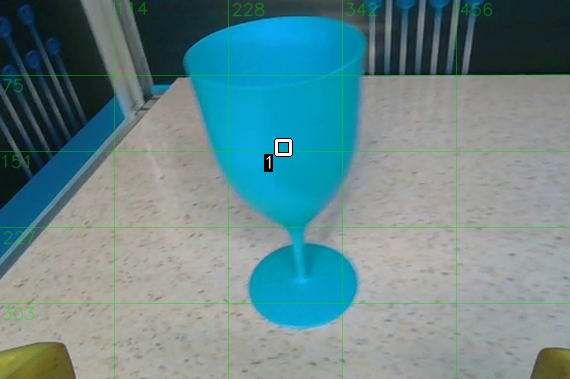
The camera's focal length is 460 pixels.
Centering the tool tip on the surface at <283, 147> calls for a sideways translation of 8 millimetres to the left.
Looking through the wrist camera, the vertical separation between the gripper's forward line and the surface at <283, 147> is 4 millimetres up.
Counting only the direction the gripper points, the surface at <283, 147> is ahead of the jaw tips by 120 millimetres.
